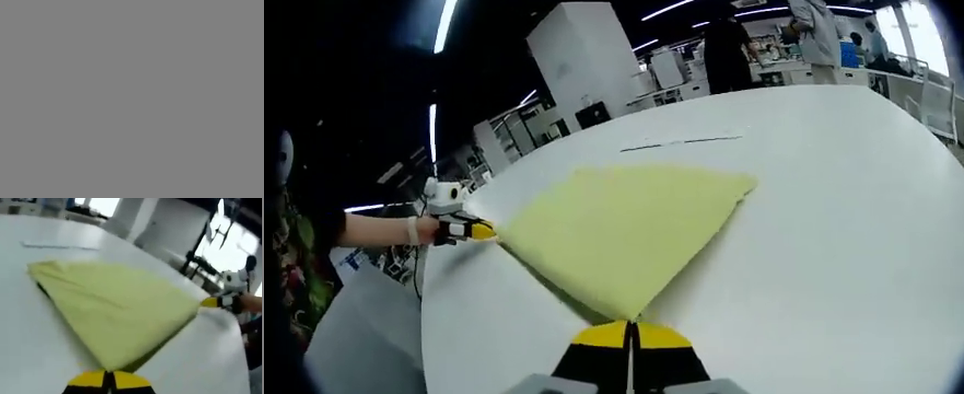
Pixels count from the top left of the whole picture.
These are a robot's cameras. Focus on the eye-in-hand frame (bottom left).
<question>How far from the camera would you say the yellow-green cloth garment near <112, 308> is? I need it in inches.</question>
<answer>about 8.0 in</answer>
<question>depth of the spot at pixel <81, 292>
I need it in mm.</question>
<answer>about 208 mm</answer>
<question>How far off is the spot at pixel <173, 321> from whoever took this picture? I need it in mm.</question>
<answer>about 261 mm</answer>
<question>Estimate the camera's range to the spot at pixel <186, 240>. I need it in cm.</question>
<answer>about 415.7 cm</answer>
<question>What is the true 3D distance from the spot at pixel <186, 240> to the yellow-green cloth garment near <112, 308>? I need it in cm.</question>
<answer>about 461.4 cm</answer>
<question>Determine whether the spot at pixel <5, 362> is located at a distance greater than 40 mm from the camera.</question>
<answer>yes</answer>
